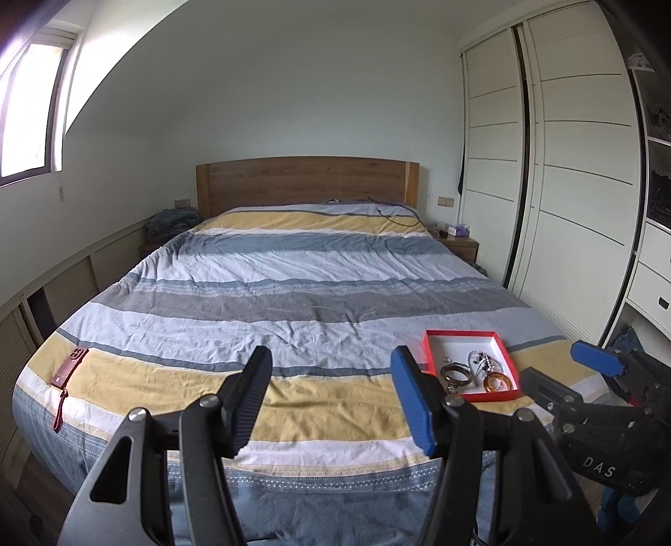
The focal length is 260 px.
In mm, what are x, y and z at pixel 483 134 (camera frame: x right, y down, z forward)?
(1244, -1215, 1584)

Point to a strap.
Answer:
(58, 413)

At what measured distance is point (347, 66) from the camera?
1575 millimetres

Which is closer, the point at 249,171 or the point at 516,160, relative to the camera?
the point at 516,160

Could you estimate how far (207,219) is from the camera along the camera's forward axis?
1762 mm

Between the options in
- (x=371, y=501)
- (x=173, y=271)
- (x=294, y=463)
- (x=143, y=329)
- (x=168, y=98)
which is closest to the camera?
(x=371, y=501)

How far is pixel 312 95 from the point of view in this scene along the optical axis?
166.6 centimetres

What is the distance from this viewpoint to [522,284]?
138.5cm

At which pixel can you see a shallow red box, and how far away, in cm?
[432, 353], 51.4 cm

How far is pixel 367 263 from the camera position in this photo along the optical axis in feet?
3.526

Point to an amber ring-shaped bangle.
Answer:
(497,381)

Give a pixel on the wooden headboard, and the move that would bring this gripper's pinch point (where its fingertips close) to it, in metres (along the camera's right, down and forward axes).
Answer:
[306,181], offset (-0.200, -0.825, 1.760)

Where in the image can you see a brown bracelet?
(456,372)

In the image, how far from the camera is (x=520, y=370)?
467 mm

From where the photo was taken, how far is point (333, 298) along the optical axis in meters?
0.788

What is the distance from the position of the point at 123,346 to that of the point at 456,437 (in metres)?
0.727

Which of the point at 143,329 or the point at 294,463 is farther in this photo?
the point at 143,329

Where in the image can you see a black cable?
(391,220)

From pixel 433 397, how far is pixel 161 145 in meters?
2.504

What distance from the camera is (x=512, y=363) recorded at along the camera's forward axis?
0.456 metres

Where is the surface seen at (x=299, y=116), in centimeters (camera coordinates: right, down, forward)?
(-26.1, -131.5, 172.9)

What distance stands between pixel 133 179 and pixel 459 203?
9.207ft

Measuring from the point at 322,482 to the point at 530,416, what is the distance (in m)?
0.329
